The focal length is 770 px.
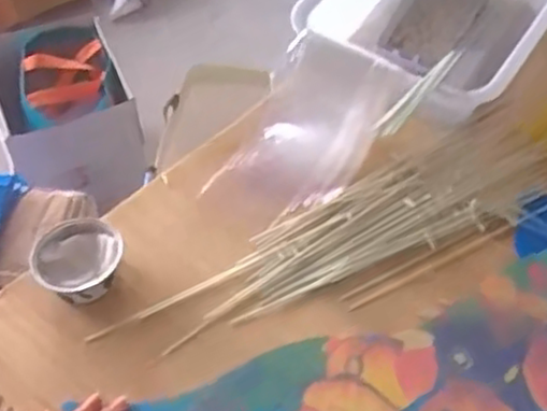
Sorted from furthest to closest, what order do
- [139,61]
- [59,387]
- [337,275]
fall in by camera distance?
1. [139,61]
2. [337,275]
3. [59,387]

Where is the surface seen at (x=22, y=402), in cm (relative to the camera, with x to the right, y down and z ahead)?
(-21.7, 17.0, 66.8)

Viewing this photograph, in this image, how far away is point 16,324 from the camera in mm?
713

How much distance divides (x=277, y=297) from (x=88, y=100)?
73.6 cm

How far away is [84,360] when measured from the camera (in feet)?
2.271

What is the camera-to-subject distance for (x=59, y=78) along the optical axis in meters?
1.378

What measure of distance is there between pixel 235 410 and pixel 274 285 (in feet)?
0.428

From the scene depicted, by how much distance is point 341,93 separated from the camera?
0.836m

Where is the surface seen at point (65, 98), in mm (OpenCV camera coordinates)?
(-367, -188, 1359)

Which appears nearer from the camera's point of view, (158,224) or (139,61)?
(158,224)

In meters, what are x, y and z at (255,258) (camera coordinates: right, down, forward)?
(-0.018, 0.052, 0.756)

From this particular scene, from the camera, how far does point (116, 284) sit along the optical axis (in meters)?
0.738

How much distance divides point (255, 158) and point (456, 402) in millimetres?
342

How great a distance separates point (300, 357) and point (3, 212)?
0.545m

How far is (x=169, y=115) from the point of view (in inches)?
50.73

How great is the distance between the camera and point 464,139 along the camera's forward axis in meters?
0.853

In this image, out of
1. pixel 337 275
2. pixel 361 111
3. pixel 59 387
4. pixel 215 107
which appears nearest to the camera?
pixel 59 387

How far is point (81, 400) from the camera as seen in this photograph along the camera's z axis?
0.666 meters

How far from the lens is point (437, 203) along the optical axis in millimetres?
797

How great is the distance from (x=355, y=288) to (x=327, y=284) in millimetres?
27

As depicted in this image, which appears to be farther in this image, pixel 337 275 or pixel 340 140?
pixel 340 140

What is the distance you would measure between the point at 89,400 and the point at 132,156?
0.760 meters

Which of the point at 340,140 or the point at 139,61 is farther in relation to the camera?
the point at 139,61
